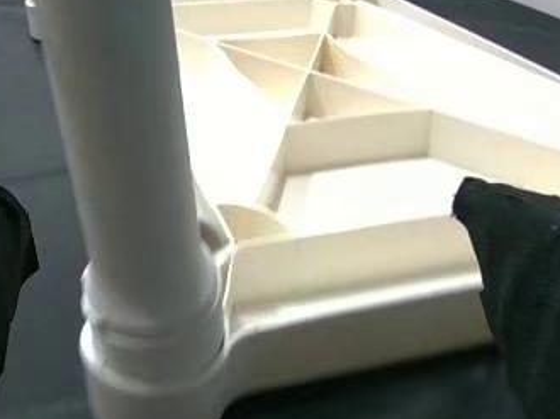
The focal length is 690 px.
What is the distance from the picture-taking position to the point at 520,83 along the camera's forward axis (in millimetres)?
511

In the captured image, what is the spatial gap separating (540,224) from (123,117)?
0.13m

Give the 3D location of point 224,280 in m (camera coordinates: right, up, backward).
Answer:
(-0.023, -0.029, -0.287)

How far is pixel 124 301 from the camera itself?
0.758 feet

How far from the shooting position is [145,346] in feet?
0.79

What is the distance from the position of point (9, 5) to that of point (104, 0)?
2.155 ft

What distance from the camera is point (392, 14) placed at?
677mm

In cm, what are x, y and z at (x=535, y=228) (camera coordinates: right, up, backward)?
(3.2, -0.2, -9.1)

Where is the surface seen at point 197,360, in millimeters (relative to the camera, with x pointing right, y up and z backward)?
(-30, -54, -253)

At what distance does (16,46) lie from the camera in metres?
0.64

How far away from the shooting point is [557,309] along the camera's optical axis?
0.09 meters

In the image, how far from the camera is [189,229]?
0.747ft

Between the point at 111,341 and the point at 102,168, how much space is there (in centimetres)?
7.3

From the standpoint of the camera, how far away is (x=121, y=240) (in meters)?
0.22

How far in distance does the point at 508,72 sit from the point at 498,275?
465mm

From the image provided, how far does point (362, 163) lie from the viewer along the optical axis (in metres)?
0.47
